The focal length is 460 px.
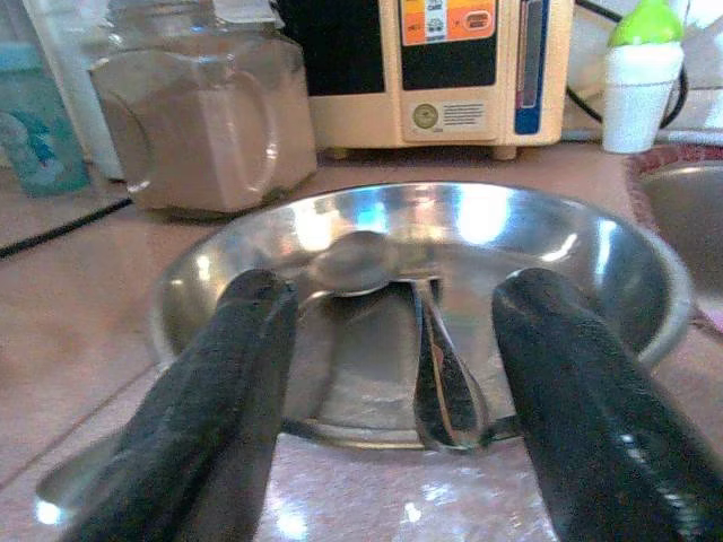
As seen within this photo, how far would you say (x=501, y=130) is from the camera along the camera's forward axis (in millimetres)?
342

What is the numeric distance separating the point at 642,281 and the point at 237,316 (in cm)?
13.8

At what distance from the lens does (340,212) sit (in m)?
0.233

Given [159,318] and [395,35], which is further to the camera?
[395,35]

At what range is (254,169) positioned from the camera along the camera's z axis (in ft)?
0.965

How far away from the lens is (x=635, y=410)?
59mm

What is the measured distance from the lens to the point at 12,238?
12.70 inches

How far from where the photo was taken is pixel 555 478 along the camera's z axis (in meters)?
0.073

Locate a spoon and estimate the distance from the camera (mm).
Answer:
[356, 260], 217 mm

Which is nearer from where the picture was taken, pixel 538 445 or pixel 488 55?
pixel 538 445

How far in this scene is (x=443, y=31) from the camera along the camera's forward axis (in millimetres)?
326

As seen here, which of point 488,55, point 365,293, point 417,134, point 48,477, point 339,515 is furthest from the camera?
point 417,134

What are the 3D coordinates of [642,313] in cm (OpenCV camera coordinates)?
(9.1, 1.4, 15.0)

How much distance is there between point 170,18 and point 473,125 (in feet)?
0.714

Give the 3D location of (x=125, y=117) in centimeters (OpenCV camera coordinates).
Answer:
(-15.7, -9.9, 28.9)

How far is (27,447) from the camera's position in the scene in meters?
0.144

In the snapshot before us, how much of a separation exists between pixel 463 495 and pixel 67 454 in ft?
0.395

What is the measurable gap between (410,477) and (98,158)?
0.447 metres
